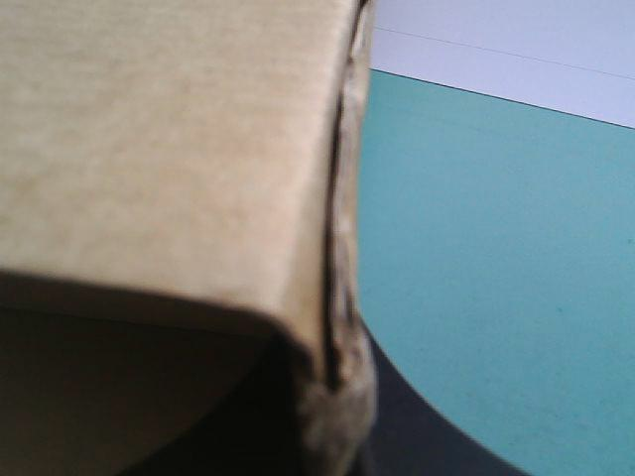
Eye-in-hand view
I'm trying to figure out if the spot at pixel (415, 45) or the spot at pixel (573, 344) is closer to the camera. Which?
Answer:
The spot at pixel (573, 344)
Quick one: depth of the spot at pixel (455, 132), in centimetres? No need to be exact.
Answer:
About 41 cm
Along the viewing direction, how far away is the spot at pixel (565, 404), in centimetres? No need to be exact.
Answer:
About 26 cm
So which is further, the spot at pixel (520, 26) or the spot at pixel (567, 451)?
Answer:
The spot at pixel (520, 26)
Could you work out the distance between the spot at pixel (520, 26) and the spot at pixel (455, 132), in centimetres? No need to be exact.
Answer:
About 23 cm
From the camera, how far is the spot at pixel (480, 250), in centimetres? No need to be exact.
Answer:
About 32 cm
